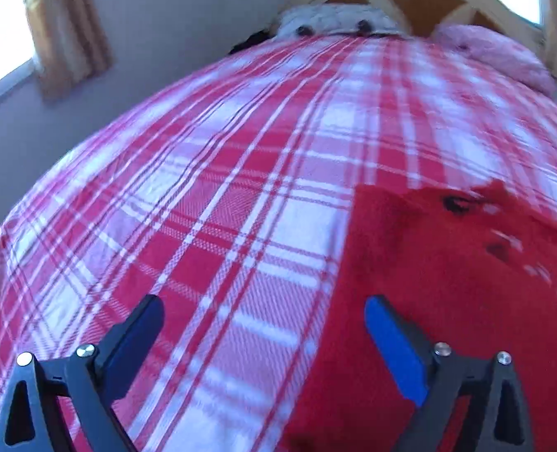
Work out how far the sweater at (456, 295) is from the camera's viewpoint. 118 mm
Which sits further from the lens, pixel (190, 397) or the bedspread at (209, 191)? The bedspread at (209, 191)
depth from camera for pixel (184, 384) 114 mm
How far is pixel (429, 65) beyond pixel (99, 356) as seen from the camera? 437 mm
